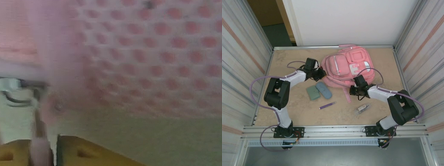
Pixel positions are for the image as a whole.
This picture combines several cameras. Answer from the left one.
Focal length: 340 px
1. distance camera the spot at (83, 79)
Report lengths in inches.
2.7
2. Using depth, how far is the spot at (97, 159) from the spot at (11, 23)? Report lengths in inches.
1.5
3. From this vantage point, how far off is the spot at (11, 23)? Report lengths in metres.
0.066
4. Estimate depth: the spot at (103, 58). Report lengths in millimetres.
65
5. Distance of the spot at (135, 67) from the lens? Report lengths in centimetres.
6.5
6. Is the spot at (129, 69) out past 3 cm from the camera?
yes
